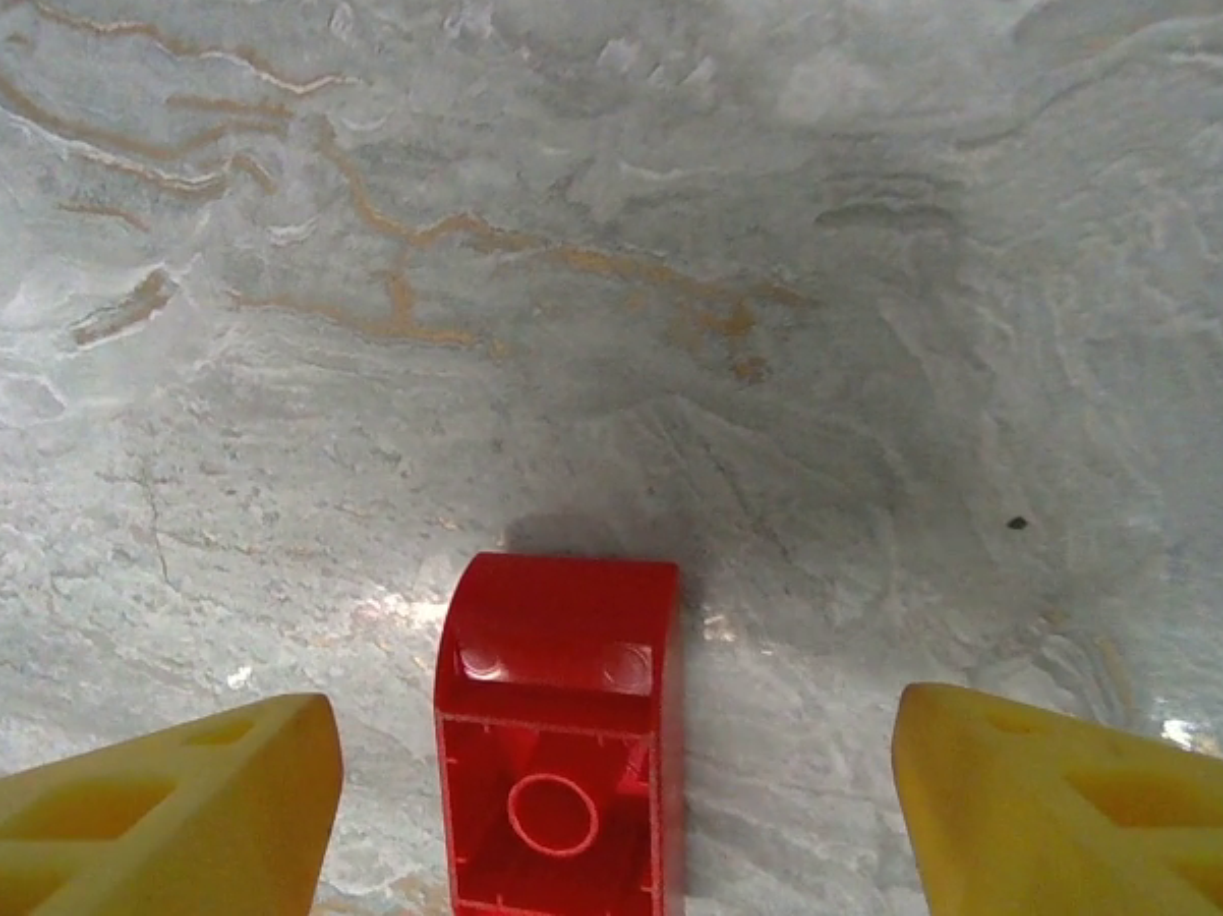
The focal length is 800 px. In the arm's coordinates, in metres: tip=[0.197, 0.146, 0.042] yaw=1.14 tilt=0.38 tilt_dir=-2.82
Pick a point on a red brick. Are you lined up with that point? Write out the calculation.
Red brick: at (556, 754)
Spot straight below the gripper: (640, 683)
Gap right in the picture ≈ -0.011 m
Gap up in the picture ≈ -0.012 m
Picture right, in the arm's axes = (cos(yaw), sin(yaw)) = (cos(1.14), sin(1.14)) = (0.418, 0.909)
Picture up, in the arm's axes = (-sin(yaw), cos(yaw)) = (-0.909, 0.418)
Move = gap right · picture right + gap up · picture up = -0.011 · (0.418, 0.909) + (-0.012) · (-0.909, 0.418) = (0.006, -0.015) m
Target = tip + move = (0.197, 0.146) + (0.006, -0.015) = (0.203, 0.131) m
Length of the move = √(0.006² + (-0.015)²) = 0.016 m
Lined up (within 0.02 m)? 0.016 < 0.02, so yes
